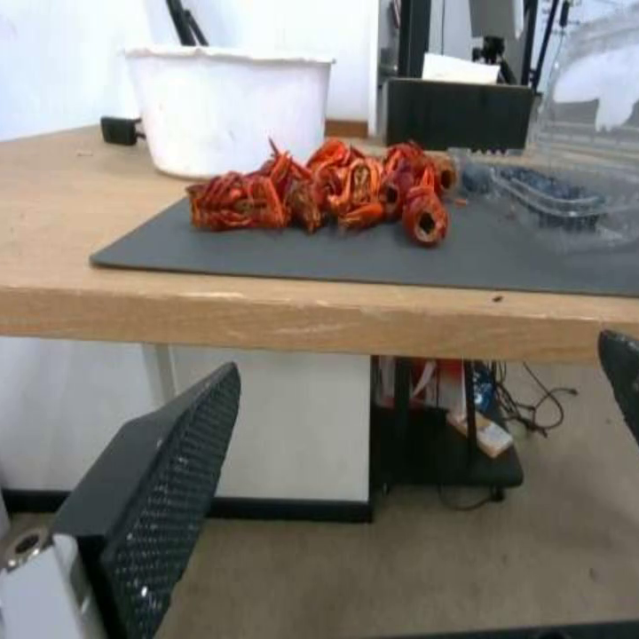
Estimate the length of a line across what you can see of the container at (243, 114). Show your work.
True size ≈ 18.2 cm
Endpoints: (141, 109), (324, 118)
Size in the image = √((324 - 141)² + (118 - 109)²) = 183 px
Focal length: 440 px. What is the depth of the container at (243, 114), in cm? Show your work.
Distance = focal length · true size / size in the image = 440 · 18.2 / 183 = 43.8 cm
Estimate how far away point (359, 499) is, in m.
1.162
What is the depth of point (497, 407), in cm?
144.5
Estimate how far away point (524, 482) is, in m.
1.335
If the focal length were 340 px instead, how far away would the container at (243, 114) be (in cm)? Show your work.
Distance = focal length · true size / size in the image = 340 · 18.2 / 183 = 33.8 cm
